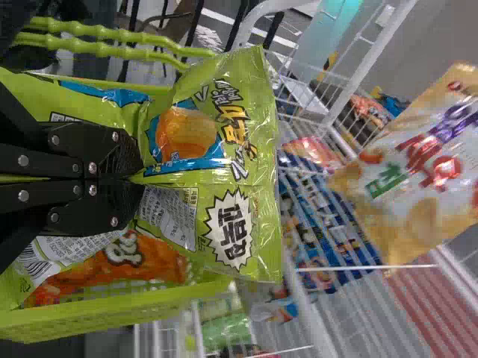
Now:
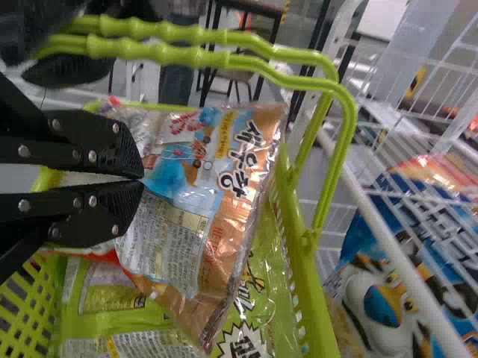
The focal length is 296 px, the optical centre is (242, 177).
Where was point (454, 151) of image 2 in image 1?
[327, 135]
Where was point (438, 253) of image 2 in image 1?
[303, 208]
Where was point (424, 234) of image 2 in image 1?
[298, 195]
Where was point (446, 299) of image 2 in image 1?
[305, 237]
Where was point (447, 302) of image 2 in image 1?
[305, 239]
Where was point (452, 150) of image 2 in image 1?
[326, 134]
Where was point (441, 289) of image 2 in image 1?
[303, 232]
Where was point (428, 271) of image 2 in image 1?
[297, 220]
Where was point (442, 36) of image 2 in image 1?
[350, 27]
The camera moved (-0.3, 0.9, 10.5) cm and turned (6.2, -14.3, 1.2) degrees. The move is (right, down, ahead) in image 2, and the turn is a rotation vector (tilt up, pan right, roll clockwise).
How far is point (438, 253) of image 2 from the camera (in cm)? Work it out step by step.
In image 1: (303, 208)
Lens distortion: small
Without the rotation = (303, 208) rotated by (-6.2, 14.3, -1.2) degrees = (389, 243)
Parallax in x = 389 - 438 = -49 px
Pixels from centre = 389 - 242 = 147 px
Depth = (focal length · move right - pixels from centre · move ahead) / parallax = (296 · (-0.3) - 147 · 10.5) / (-49) = (-88.8 - 1543.5) / (-49) = -1632.3 / (-49) = 33.3 cm
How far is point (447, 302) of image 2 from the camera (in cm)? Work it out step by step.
In image 1: (305, 239)
Lens distortion: small
Without the rotation = (305, 239) rotated by (-6.2, 14.3, -1.2) degrees = (394, 279)
Parallax in x = 394 - 447 = -53 px
Pixels from centre = 394 - 242 = 152 px
Depth = (focal length · move right - pixels from centre · move ahead) / parallax = (296 · (-0.3) - 152 · 10.5) / (-53) = (-88.8 - 1596) / (-53) = -1684.8 / (-53) = 31.8 cm
